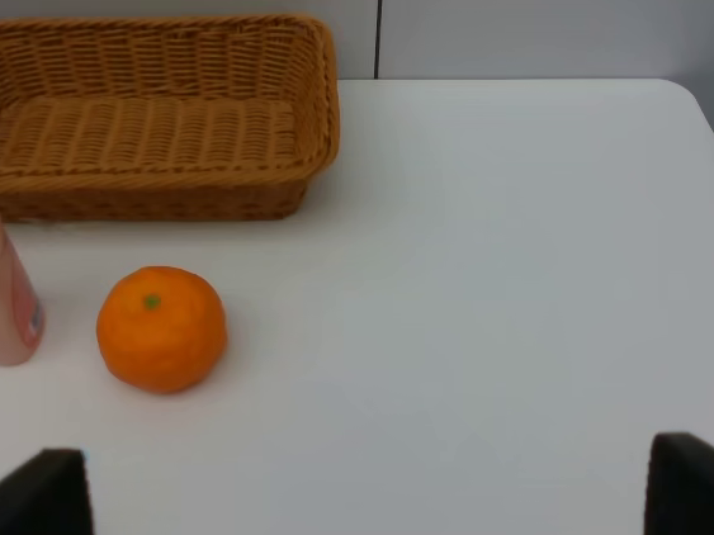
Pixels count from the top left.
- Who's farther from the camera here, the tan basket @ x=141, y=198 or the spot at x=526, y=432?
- The tan basket @ x=141, y=198
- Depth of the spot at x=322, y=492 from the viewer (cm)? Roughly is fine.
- About 40 cm
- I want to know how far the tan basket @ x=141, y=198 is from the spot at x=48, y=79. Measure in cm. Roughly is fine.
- About 18 cm
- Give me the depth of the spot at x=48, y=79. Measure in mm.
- About 617 mm
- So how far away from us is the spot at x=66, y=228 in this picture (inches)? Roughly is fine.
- About 21 in
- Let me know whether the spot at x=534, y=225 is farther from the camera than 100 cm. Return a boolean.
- False
